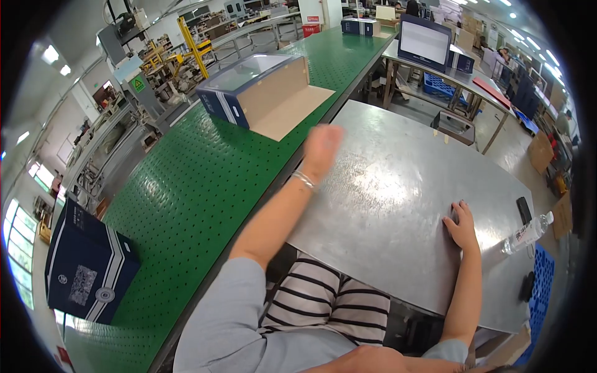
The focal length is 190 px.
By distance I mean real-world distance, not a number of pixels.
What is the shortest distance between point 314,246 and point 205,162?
0.495m

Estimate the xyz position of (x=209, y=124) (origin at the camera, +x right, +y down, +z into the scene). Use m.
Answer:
(-0.403, -0.313, 0.796)

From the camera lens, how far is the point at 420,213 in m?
0.431

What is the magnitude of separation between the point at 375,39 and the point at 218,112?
6.114ft

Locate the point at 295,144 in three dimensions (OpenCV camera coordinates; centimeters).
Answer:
(0.1, -15.2, 61.6)

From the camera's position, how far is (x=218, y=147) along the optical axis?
67.9cm

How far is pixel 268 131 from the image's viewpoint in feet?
2.185

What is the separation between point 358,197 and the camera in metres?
0.488

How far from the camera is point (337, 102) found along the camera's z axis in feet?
2.356

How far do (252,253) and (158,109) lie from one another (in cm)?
194.4

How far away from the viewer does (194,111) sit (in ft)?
3.047

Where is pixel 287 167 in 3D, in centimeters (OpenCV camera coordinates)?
(-2.2, -6.9, 56.4)

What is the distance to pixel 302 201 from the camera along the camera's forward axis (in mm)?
396

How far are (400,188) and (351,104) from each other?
41.9 centimetres

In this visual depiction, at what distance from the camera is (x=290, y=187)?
1.287ft

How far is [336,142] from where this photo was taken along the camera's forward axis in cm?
38.9

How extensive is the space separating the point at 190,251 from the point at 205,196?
182 mm

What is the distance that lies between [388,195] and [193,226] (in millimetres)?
569
